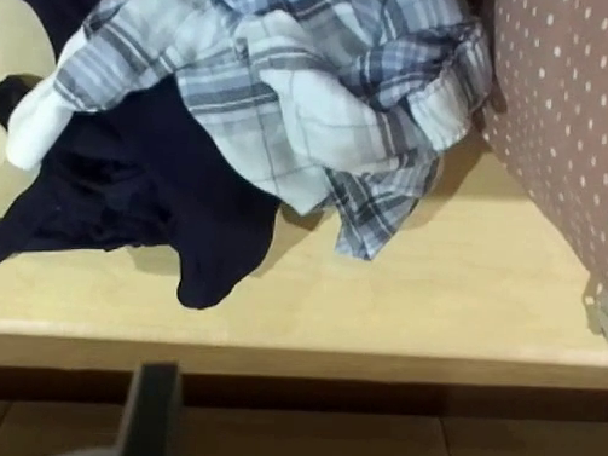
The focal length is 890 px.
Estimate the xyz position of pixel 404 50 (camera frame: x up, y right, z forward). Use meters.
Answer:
(0.099, 0.056, 0.513)

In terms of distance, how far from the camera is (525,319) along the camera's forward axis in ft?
2.42

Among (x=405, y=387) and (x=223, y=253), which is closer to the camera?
(x=223, y=253)

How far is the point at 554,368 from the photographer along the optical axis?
759 mm

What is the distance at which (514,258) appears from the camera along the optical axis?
717 millimetres

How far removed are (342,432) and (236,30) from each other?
2.269 ft

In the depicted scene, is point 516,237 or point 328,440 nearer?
point 516,237

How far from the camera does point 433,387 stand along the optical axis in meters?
1.16

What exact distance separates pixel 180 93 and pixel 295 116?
0.09m

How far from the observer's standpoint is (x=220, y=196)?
60.1cm

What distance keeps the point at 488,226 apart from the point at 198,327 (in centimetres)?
24.9

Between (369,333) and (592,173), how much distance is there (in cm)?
40.7

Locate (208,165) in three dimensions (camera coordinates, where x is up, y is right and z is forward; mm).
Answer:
(41, -64, 590)

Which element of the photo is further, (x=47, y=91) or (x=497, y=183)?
(x=497, y=183)

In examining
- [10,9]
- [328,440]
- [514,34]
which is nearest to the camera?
[514,34]

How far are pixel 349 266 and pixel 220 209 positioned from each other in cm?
15.3

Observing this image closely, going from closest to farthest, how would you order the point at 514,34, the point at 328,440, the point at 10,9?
the point at 514,34, the point at 10,9, the point at 328,440

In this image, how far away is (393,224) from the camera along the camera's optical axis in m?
0.62

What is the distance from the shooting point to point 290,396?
116.8cm

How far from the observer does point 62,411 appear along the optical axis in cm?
115.6

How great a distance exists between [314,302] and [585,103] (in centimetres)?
39.8

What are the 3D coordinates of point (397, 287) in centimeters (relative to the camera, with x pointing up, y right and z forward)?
(-4.9, 7.5, 72.5)

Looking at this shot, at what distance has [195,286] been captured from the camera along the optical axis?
647 mm
